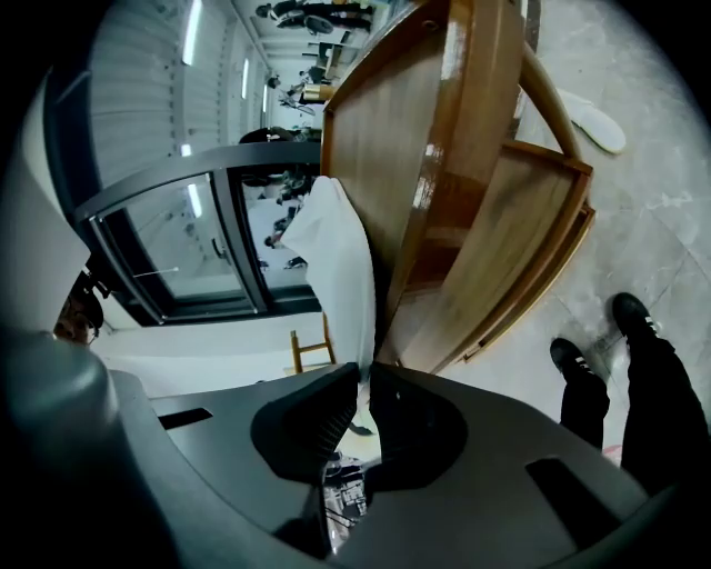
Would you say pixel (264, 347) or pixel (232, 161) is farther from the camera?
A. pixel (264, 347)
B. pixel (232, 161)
A. pixel (264, 347)
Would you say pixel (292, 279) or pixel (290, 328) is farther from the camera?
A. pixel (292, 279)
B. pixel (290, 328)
A. pixel (292, 279)
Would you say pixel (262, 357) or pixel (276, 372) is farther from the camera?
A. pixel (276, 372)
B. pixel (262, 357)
A. pixel (276, 372)
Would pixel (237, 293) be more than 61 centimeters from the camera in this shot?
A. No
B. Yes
B. Yes
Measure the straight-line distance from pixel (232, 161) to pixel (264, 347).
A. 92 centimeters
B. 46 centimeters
A. 92 centimeters
